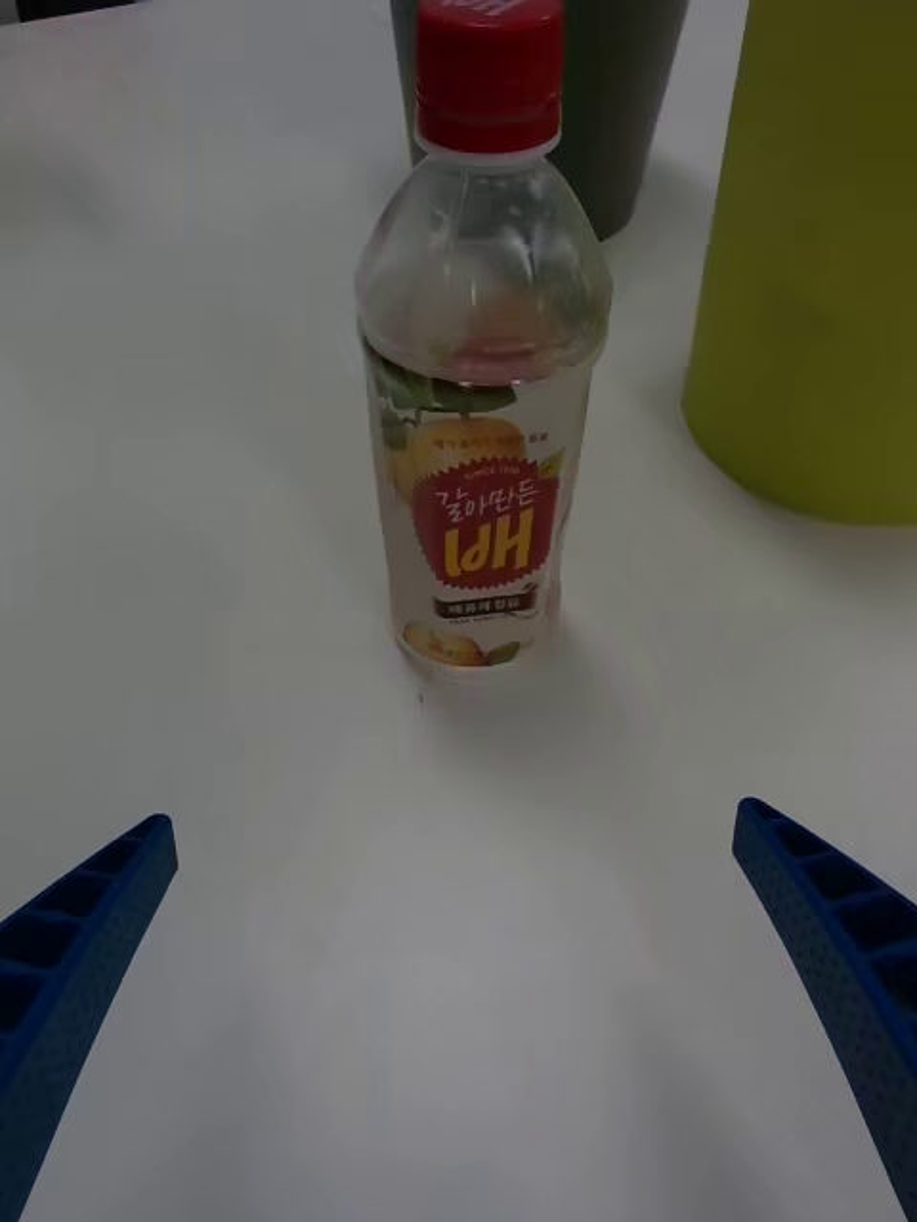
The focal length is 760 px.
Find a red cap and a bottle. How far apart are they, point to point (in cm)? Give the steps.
Red cap: at (472, 73), depth ≈ 14.4 cm
Bottle: at (482, 312), depth ≈ 17.2 cm
Offset in the image plane ≈ 3.5 cm
Depth offset = 17.2 - 14.4 = 2.8 cm
Total distance = sqrt(offset in the image plane^2 + depth offset^2) = sqrt(3.5^2 + 2.8^2) = 4.5 cm
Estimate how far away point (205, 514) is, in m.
0.355
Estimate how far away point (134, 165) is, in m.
0.583
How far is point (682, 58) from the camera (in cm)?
69.9
